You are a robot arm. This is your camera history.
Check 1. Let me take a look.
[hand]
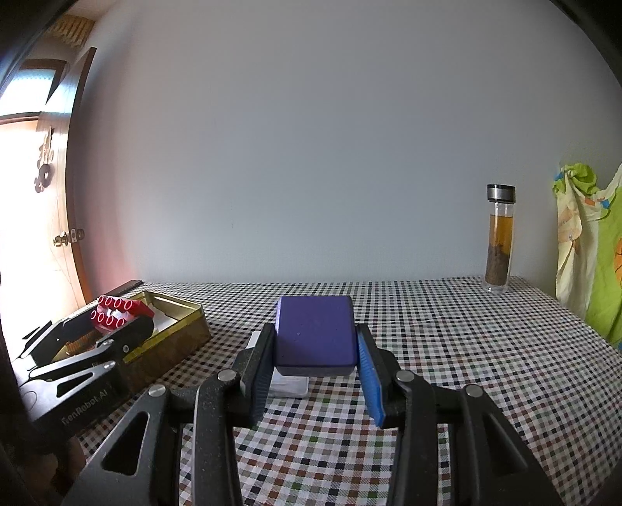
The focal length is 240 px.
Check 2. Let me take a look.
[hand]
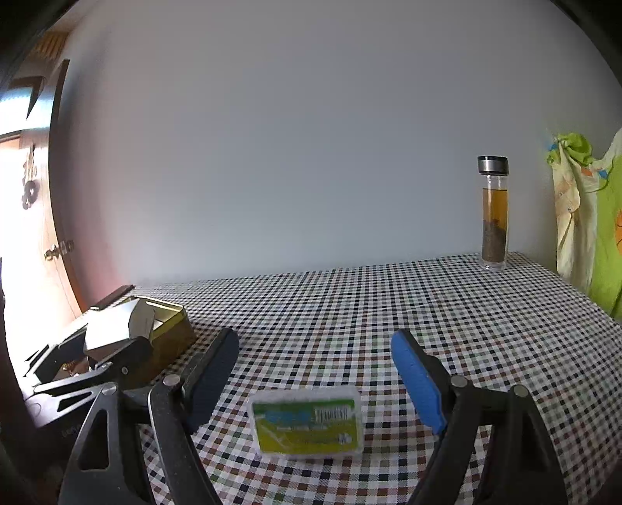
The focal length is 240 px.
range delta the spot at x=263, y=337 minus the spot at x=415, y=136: -9 centimetres
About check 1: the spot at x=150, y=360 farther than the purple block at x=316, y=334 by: 11 centimetres
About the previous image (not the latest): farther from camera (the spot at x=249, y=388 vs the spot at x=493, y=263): the spot at x=493, y=263
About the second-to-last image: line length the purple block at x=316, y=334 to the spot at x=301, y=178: 44 centimetres
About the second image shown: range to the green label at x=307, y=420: 12 centimetres
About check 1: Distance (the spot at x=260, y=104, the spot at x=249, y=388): 57 centimetres
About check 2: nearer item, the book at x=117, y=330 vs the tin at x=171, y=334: the book
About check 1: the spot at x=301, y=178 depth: 48 centimetres
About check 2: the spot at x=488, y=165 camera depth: 31 centimetres
